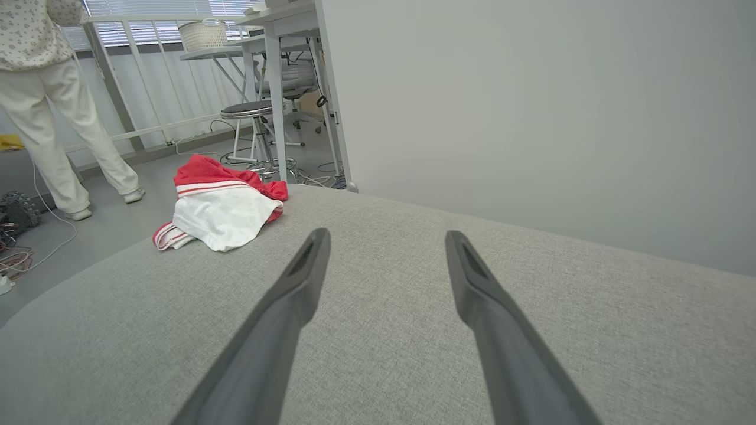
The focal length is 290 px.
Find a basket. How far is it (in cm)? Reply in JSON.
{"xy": [204, 36], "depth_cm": 173.7}
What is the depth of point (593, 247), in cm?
33.7
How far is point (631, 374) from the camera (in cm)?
19.0
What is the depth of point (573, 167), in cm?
49.3
